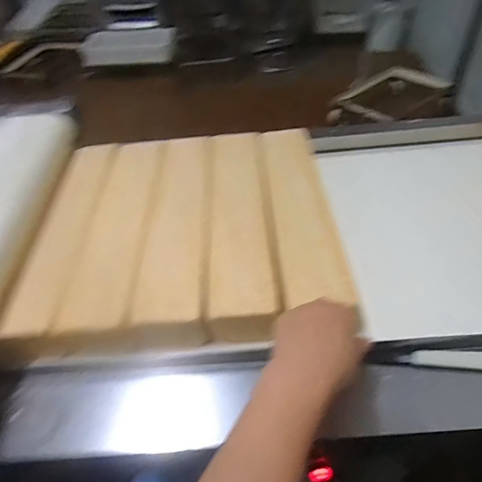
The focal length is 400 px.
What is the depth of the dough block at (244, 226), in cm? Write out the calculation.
Edges: (244, 134), (244, 341)
Actual size ≈ 28.0 cm
Apparent size = 341 - 134 = 207 px
Distance = focal length × actual size / apparent size = 400 × 28.0 / 207 = 54.1 cm
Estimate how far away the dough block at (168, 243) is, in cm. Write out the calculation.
Edges: (168, 142), (166, 348)
Actual size ≈ 28.1 cm
Apparent size = √((168 - 166)² + (348 - 142)²) = 206 px
Distance = focal length × actual size / apparent size = 400 × 28.1 / 206 = 54.6 cm
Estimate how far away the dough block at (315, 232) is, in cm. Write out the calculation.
Edges: (293, 129), (320, 297)
Actual size ≈ 22.8 cm
Apparent size = √((320 - 293)² + (297 - 129)²) = 170 px
Distance = focal length × actual size / apparent size = 400 × 22.8 / 170 = 53.6 cm
